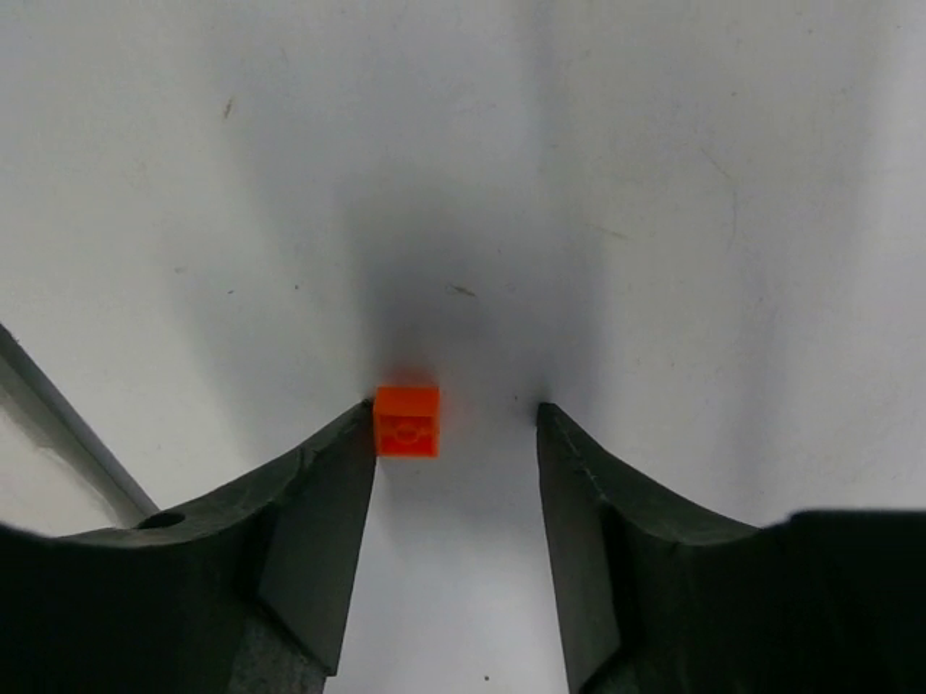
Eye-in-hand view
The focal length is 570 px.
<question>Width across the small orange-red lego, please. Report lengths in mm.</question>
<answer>Approx. 16 mm</answer>
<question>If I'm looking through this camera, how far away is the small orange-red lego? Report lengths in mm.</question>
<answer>Approx. 139 mm</answer>
